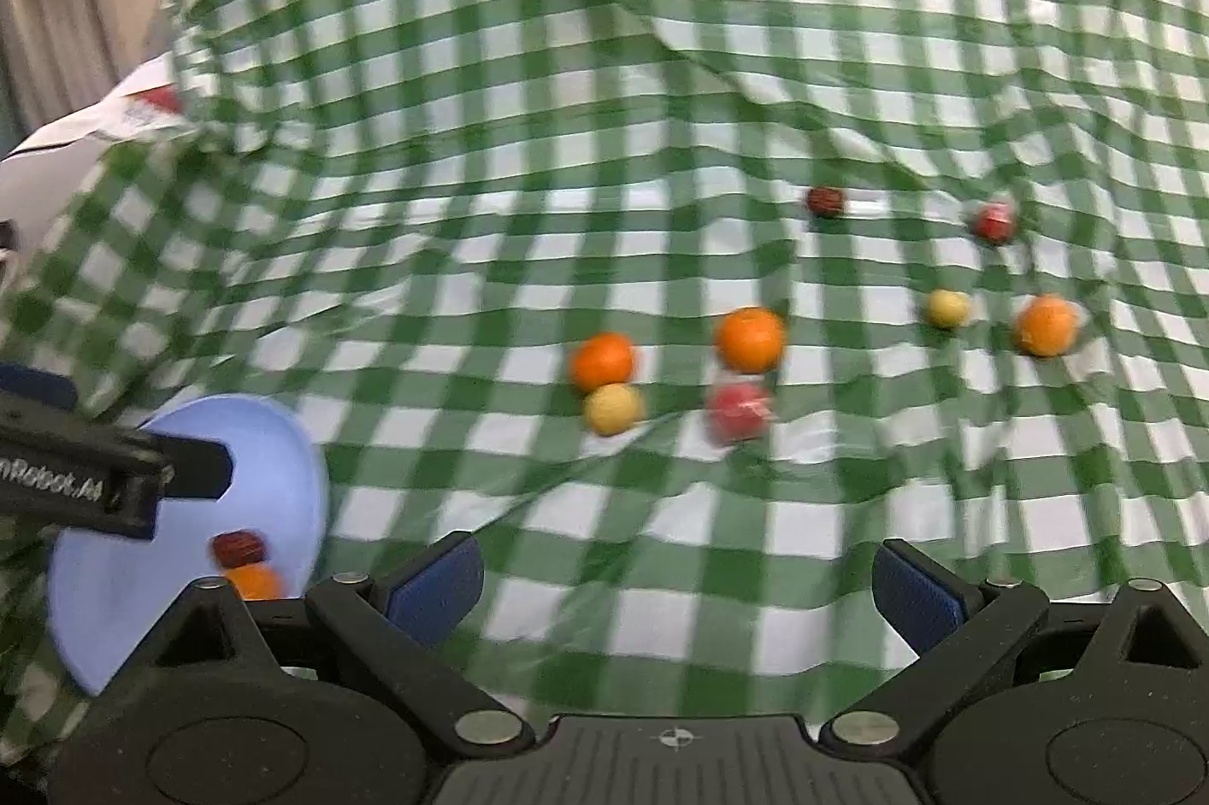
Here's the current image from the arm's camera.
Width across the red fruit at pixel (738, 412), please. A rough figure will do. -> around 3 centimetres
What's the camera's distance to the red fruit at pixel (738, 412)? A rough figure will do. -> around 31 centimetres
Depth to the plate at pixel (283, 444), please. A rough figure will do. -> around 30 centimetres
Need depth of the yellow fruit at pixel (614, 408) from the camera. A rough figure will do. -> around 32 centimetres
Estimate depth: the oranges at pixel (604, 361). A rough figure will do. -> around 33 centimetres
